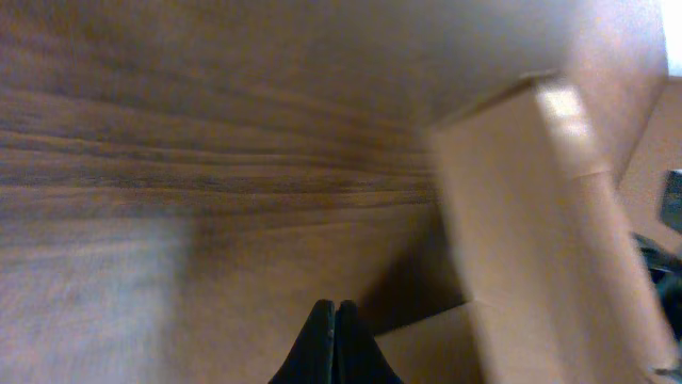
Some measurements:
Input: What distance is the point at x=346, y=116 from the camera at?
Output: 11.9 centimetres
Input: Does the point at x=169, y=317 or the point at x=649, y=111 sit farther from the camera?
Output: The point at x=649, y=111
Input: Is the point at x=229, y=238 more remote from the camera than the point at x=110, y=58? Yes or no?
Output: Yes
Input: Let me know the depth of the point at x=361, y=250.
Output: 15.2 centimetres
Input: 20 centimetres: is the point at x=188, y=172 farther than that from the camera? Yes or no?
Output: No
